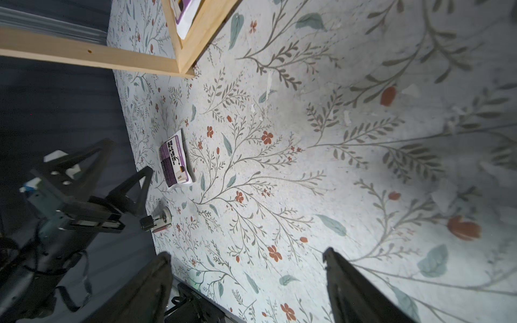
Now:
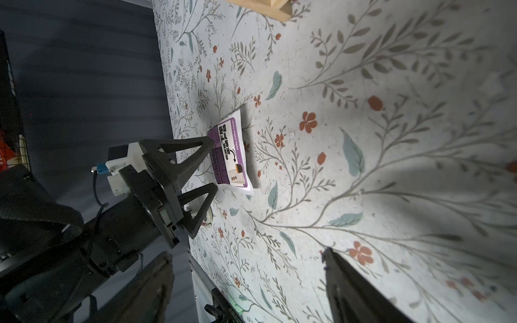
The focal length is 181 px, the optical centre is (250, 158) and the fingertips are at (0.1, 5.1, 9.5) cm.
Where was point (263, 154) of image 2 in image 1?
[194, 156]
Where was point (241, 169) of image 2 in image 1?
[184, 169]
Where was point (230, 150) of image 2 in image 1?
[176, 157]
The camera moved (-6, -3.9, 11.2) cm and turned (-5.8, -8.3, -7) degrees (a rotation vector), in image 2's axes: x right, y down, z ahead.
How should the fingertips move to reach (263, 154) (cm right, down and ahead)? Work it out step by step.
In image 1: (194, 156)
Lens distortion: small
Corrected for the turn = (194, 156) rotated by (5.8, 8.3, 7) degrees = (223, 133)
Shift in x = 223 − 263 = -40 px
Pixels from centre = 223 − 250 = -27 px
Depth = (focal length × move right − pixels from centre × move ahead) / shift = (181 × (-6) − (-27) × 11.2) / (-40) = (-1086 − (-302.4)) / (-40) = -783.6 / (-40) = 19.6 cm
Right of the camera = (x − centre x) × depth / focal length = (263 − 250) × 19.6 / 181 = 1.4 cm
Down from the camera = (y − centre y) × depth / focal length = (154 − 158) × 19.6 / 181 = -0.4 cm
Offset = (right, down, depth) − fingertips = (1.4, -0.4, 19.6) − (0.1, 5.1, 9.5) = (1.3, -5.5, 10.1) cm
Between the fingers? no
